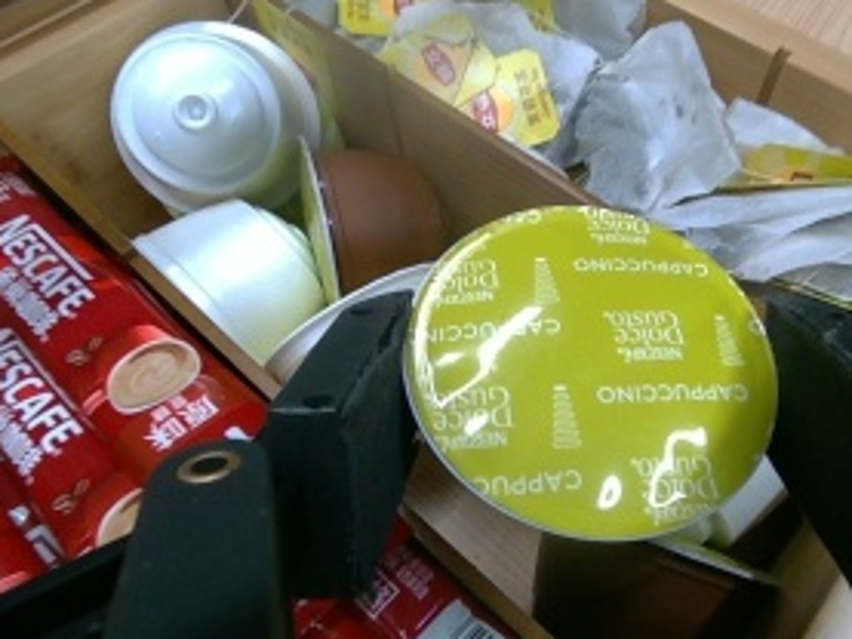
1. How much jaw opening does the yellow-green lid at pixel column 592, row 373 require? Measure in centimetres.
4.6 centimetres
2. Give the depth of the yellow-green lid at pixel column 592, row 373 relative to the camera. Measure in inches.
3.2 inches
